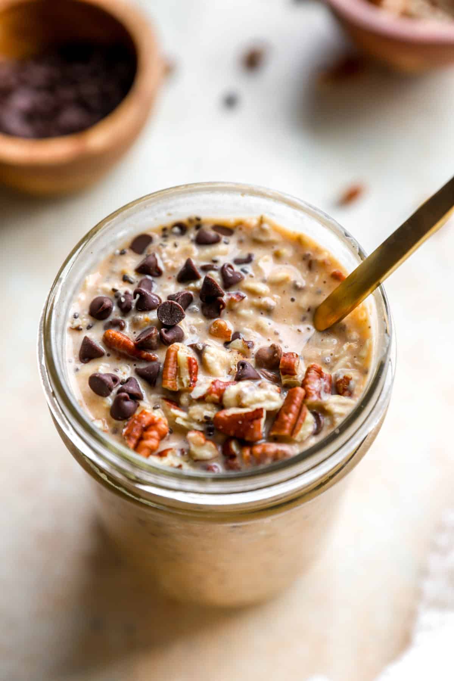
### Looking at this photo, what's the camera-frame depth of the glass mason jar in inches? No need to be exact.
11 inches.

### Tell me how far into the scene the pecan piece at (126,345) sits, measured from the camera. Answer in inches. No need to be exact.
12 inches.

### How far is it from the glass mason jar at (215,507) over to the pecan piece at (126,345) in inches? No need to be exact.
2 inches.

